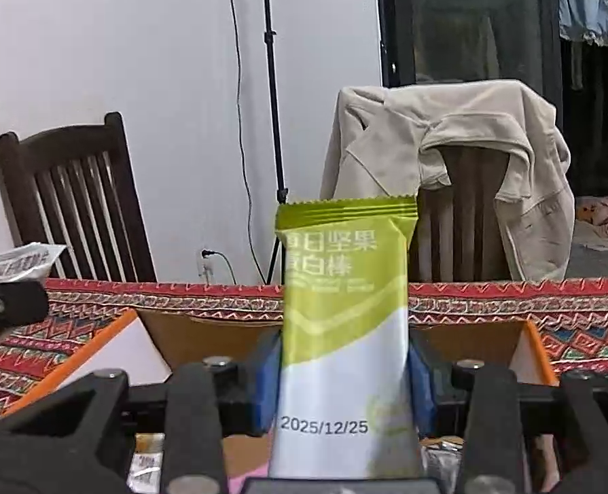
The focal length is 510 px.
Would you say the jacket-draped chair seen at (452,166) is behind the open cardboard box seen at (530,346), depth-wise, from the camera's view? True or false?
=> True
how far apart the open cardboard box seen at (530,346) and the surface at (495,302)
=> 211 millimetres
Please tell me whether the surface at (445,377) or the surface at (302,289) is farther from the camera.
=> The surface at (302,289)
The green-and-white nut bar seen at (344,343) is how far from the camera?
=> 132 millimetres
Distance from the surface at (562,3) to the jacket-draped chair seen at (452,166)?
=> 1642 millimetres
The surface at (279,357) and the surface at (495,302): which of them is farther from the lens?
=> The surface at (495,302)
